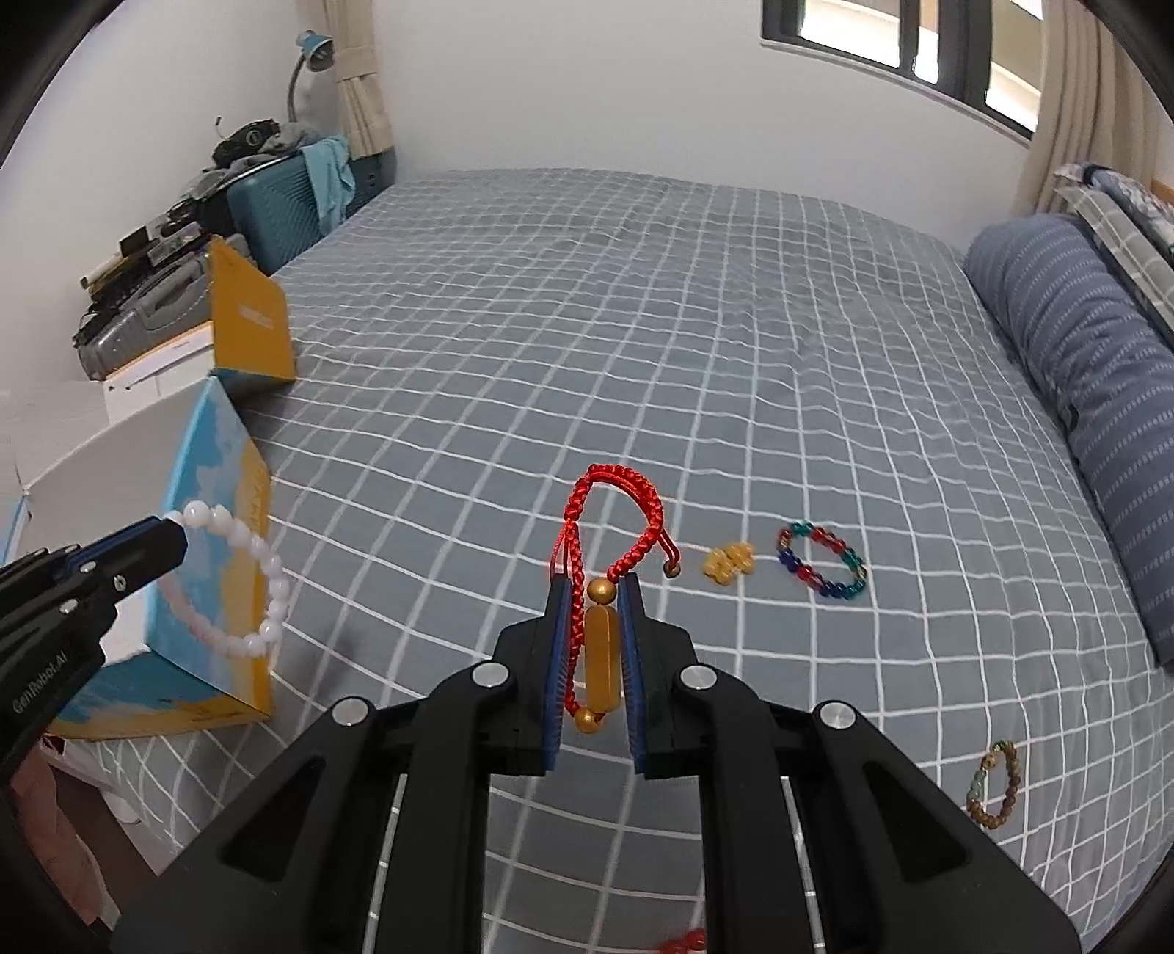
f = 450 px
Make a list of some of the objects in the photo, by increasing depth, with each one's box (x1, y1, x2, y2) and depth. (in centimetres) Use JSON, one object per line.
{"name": "multicolored bead bracelet", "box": [777, 521, 868, 600], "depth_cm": 28.0}
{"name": "teal suitcase", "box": [227, 150, 395, 275], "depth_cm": 68.3}
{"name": "light blue cloth", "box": [301, 135, 356, 237], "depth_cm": 79.0}

